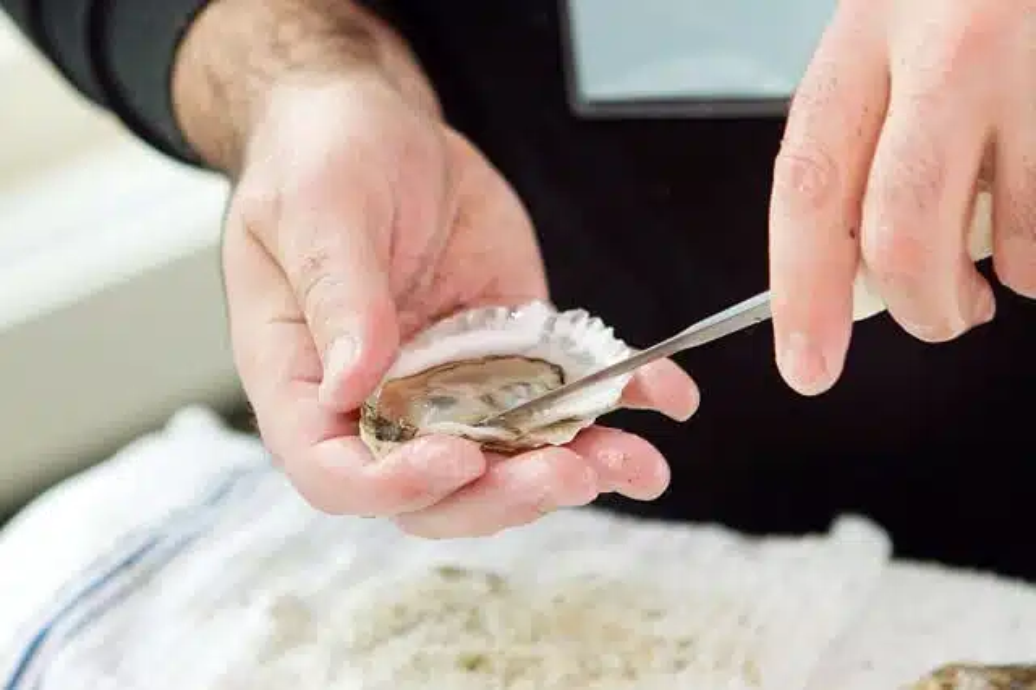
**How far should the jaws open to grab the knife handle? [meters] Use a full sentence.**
For the knife handle, the width is 0.029 meters.

